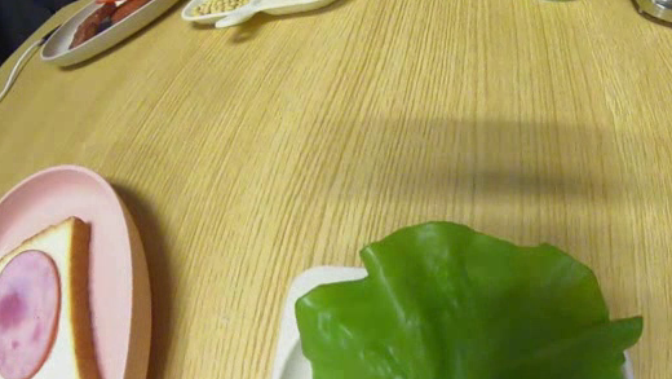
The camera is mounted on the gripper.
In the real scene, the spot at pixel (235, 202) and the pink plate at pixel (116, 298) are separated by 8.5cm, point to point.
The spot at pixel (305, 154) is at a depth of 22.7cm.
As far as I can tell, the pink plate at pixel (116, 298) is 19.1cm from the camera.
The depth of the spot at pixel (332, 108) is 24.4cm.
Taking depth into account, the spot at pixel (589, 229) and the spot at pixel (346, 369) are 13.0cm apart.
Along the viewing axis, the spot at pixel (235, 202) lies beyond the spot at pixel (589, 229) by 5.0cm.
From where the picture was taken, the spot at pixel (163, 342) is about 18.3cm away.
